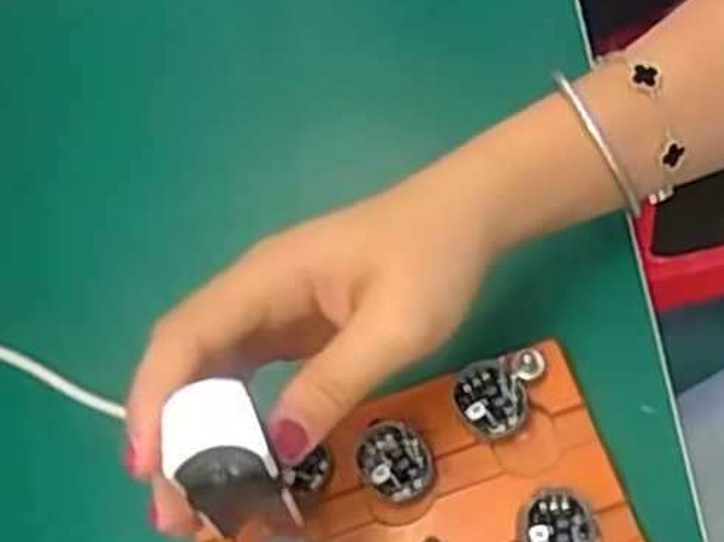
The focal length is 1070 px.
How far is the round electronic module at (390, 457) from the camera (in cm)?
38.8
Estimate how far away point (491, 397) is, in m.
0.387
